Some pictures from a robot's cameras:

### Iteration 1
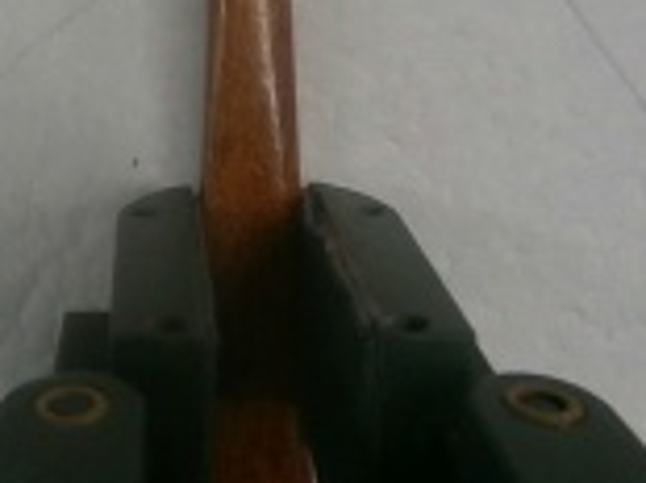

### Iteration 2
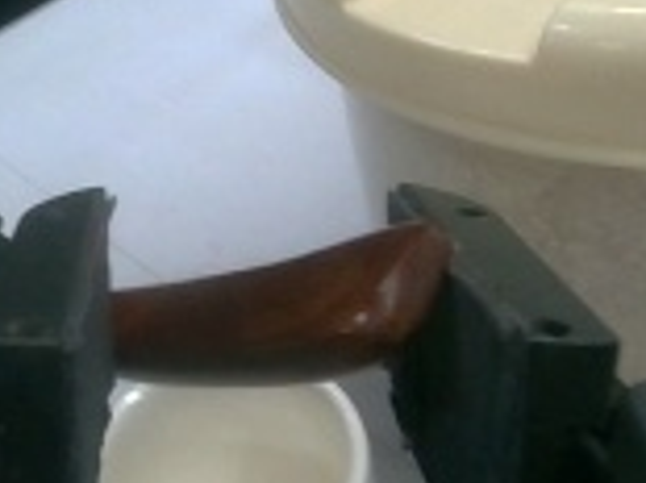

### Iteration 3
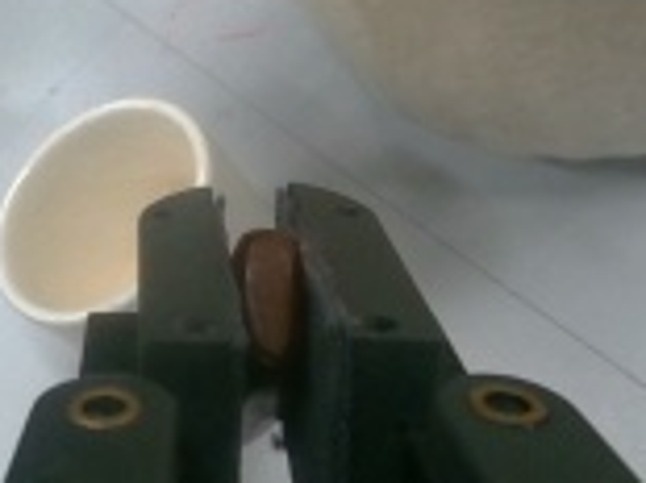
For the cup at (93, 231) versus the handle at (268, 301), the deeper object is the cup.
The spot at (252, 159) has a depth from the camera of 297 millimeters.
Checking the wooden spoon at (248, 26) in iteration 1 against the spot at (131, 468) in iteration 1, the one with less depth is the spot at (131, 468) in iteration 1.
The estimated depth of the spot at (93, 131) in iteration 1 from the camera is 105 millimeters.
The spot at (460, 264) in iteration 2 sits 86 millimeters from the camera.
